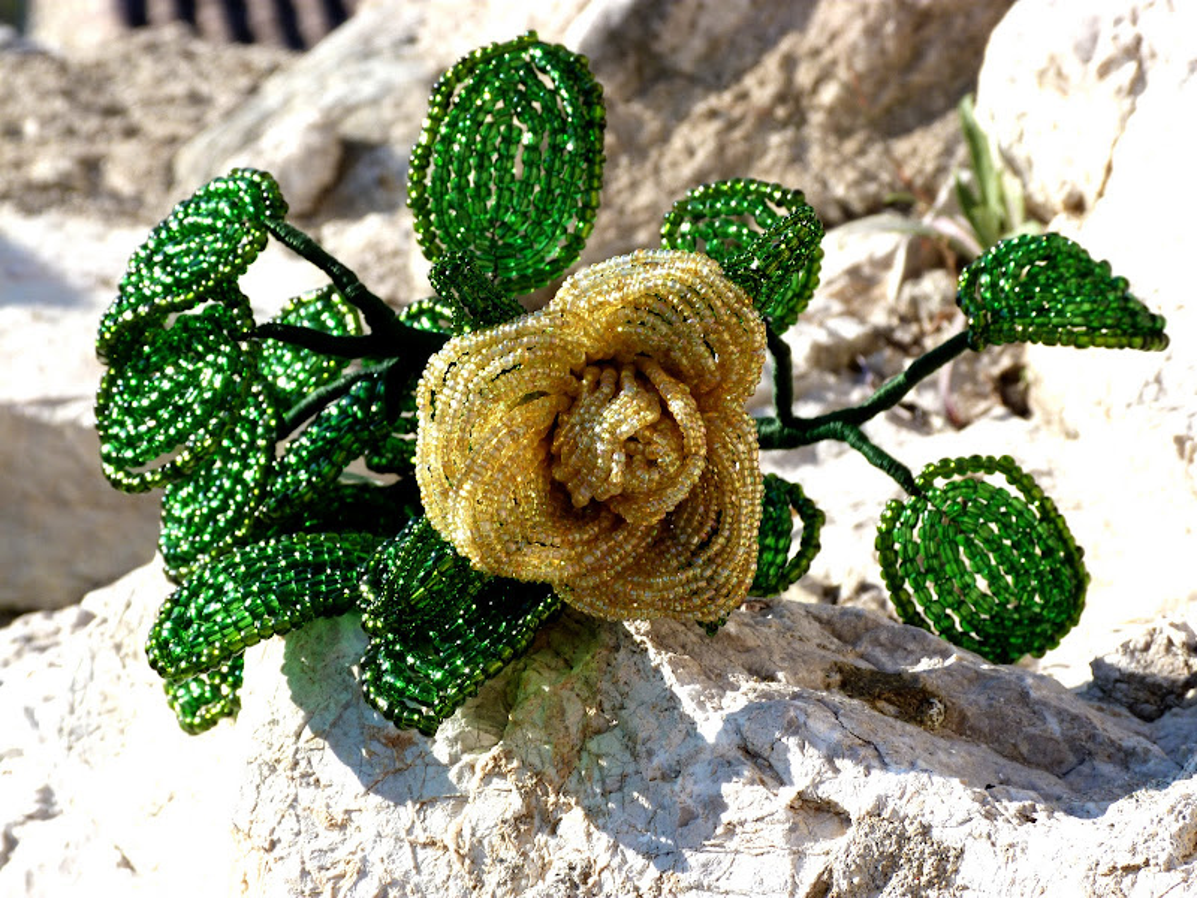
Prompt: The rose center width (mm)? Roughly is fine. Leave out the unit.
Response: 21

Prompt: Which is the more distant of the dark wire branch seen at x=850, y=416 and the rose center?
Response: dark wire branch

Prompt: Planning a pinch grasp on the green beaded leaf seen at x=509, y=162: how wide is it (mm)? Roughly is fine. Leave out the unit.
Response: 30

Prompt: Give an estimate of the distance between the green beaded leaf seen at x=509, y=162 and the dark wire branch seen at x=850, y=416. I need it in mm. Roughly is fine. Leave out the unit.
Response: 68

